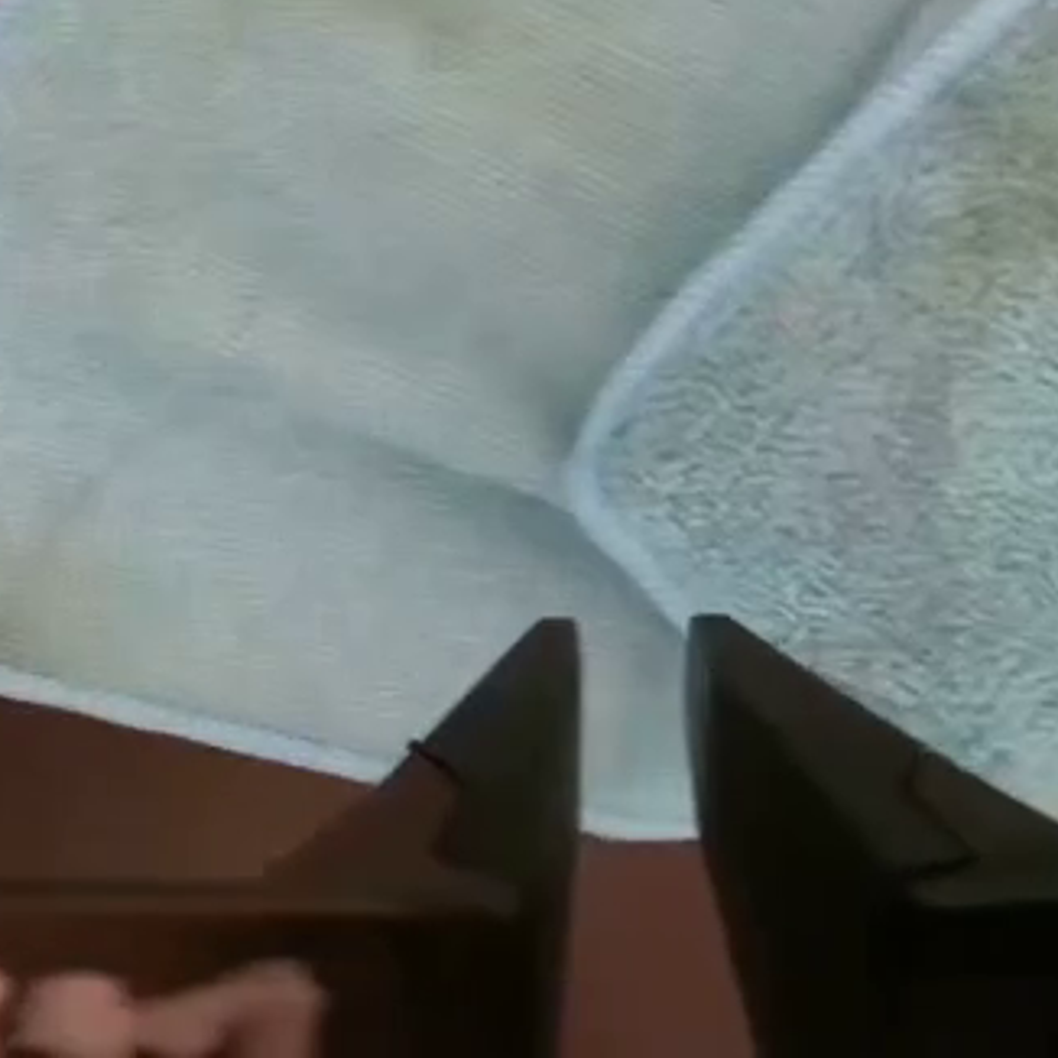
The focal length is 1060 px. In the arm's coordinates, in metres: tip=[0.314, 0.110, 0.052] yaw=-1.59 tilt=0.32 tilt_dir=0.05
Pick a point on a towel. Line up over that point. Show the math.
Towel: pixel (621, 261)
Where the gripper would land: (602, 584)
Gap right in the picture ≈ 0.003 m
Gap up in the picture ≈ 0.050 m
Picture right, in the arm's axes = (cos(yaw), sin(yaw)) = (cos(-1.59), sin(-1.59)) = (-0.019, -1.000)
Picture up, in the arm's axes = (-sin(yaw), cos(yaw)) = (1.000, -0.019)
Move = gap right · picture right + gap up · picture up = 0.003 · (-0.019, -1.000) + 0.050 · (1.000, -0.019) = (0.050, -0.004) m
New position = tip + move = (0.314, 0.110) + (0.050, -0.004) = (0.364, 0.106) m
Length of the move = √(0.050² + (-0.004)²) = 0.050 m
Lined up to begin with (within 0.02 m)? 0.050 ≥ 0.02, so no
